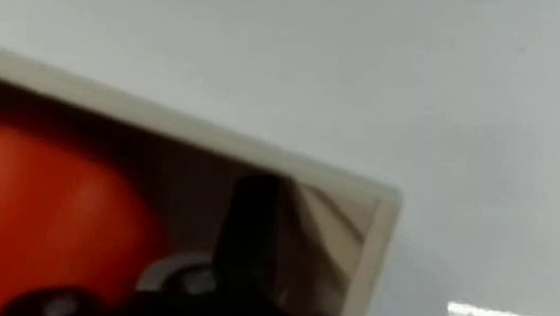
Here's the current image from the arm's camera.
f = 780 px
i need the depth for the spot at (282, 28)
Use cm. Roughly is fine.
19 centimeters.

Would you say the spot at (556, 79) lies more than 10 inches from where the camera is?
No.

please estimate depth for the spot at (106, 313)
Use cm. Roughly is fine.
11 centimeters.

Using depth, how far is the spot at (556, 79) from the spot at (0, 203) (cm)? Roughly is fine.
14 centimeters.

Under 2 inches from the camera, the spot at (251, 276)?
No.

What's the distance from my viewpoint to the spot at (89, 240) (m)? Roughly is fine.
0.14 meters.

